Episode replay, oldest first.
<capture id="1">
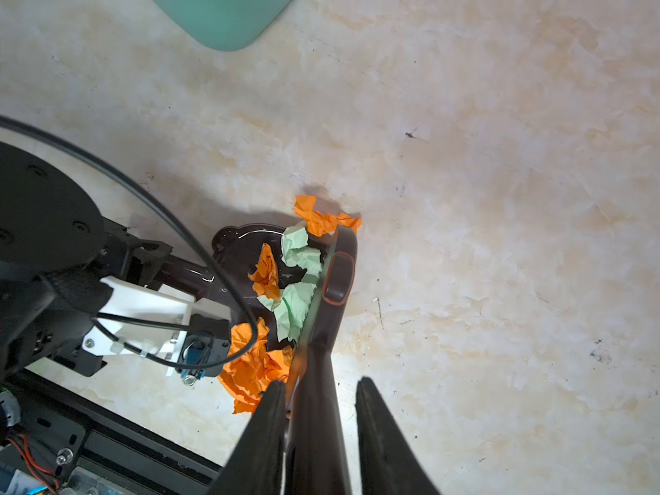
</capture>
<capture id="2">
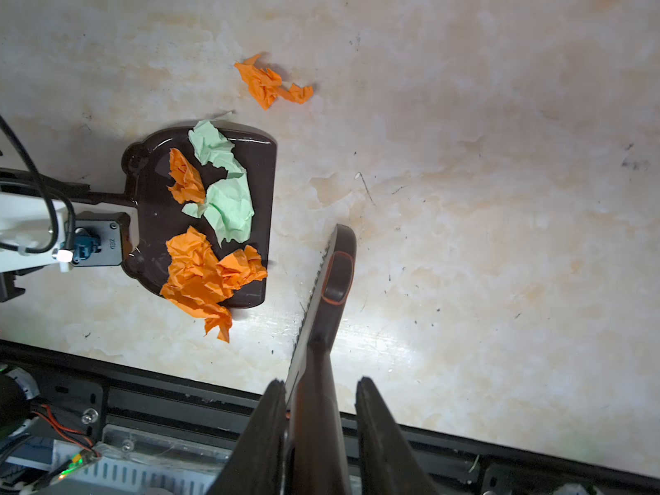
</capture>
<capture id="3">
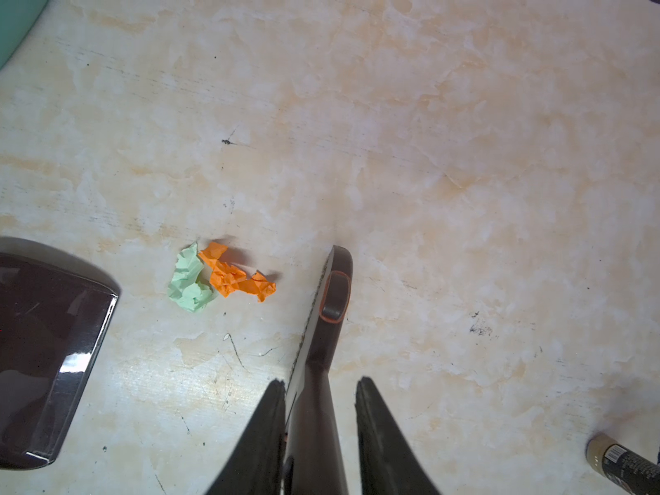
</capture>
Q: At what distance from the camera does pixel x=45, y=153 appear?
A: 9.6 inches
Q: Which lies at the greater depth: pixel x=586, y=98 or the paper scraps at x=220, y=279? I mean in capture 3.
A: pixel x=586, y=98
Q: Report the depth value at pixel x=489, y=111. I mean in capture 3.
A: 12.3 inches
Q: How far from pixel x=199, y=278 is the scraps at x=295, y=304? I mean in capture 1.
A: 4.1 inches
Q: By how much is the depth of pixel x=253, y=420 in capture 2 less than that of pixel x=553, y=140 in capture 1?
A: 10.1 inches
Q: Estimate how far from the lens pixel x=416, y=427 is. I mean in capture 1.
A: 13.1 inches
